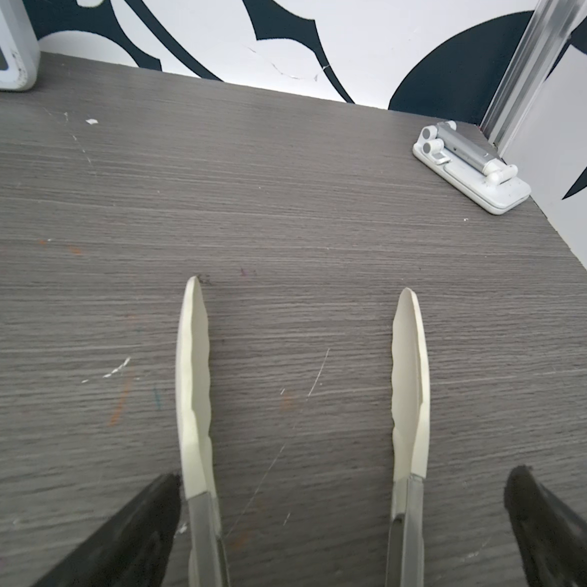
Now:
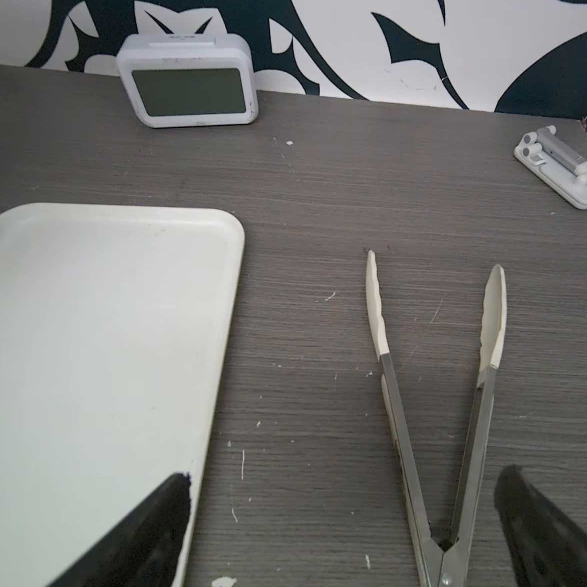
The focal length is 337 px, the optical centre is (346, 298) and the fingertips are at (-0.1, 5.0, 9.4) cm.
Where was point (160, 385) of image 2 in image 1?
out of view
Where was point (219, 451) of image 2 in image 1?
out of view
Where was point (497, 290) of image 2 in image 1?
[410, 329]
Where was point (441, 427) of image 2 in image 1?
out of view
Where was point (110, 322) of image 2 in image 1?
out of view
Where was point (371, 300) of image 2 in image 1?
[179, 381]
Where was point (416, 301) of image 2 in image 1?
[284, 358]
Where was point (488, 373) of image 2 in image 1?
[408, 491]
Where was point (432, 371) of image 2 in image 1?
[311, 494]
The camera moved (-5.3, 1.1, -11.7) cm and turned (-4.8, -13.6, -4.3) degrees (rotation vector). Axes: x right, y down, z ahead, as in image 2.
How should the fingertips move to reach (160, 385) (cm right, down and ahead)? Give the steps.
Match in image 1: out of view, so can't triangulate
Depth by eye ≈ 24.0 cm
Right of the camera ≈ -13.2 cm
Down from the camera ≈ 5.8 cm
Offset = (right, down, depth) - fingertips = (-13.2, 5.8, 24.0) - (-0.1, 5.0, 9.4) = (-13.1, 0.8, 14.6) cm
Between the fingers? no
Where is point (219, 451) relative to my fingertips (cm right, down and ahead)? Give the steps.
Match in image 1: out of view, so can't triangulate
Depth by eye ≈ 22.3 cm
Right of the camera ≈ -8.3 cm
Down from the camera ≈ 9.4 cm
Offset = (right, down, depth) - fingertips = (-8.3, 9.4, 22.3) - (-0.1, 5.0, 9.4) = (-8.2, 4.4, 12.9) cm
Between the fingers? no
